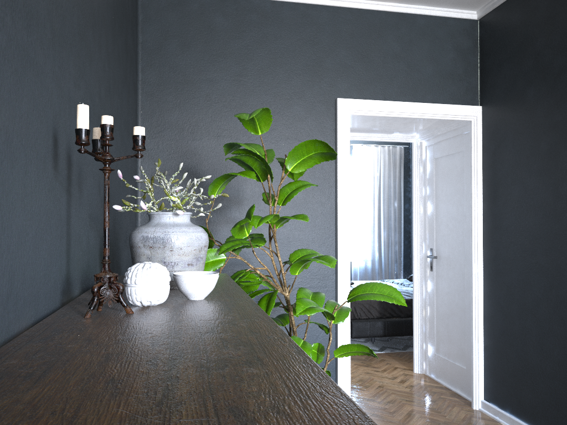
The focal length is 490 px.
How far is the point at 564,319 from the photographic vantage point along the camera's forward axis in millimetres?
2892

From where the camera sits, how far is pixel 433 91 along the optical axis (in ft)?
12.0

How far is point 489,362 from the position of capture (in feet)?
11.8

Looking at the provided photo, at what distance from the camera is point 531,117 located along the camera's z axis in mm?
3174

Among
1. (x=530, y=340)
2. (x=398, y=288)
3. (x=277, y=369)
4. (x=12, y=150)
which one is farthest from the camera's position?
(x=398, y=288)

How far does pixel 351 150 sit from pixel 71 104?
7507 mm

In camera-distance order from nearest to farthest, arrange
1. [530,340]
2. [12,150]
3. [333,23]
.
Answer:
1. [12,150]
2. [530,340]
3. [333,23]

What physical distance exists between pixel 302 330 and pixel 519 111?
209 cm

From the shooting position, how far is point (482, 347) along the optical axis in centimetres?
367

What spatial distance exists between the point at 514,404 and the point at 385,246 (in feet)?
16.9

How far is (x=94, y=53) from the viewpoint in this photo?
5.43 ft

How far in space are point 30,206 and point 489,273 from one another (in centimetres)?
334

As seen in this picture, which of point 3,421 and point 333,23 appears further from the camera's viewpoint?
point 333,23

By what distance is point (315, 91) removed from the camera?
11.4 ft

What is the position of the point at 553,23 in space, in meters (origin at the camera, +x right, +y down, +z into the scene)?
(1.64, -1.20, 2.98)

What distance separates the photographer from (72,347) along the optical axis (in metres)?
0.75

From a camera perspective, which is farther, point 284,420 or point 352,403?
point 352,403

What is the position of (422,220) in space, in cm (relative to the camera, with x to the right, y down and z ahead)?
(130, 0, 460)

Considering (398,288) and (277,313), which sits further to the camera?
(398,288)

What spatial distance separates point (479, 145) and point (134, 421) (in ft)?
12.1

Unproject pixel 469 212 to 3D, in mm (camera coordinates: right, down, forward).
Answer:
(1474, -64, 3885)

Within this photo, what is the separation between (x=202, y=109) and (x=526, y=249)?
2338 millimetres

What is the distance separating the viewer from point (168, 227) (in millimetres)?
1459
